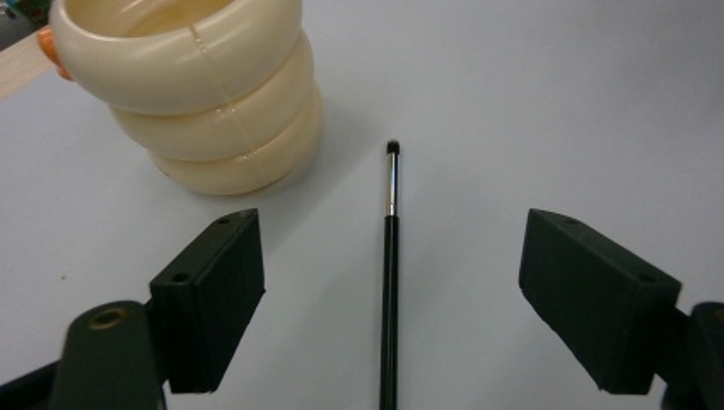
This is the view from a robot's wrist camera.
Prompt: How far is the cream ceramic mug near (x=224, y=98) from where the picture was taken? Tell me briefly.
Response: Its depth is about 14.7 cm.

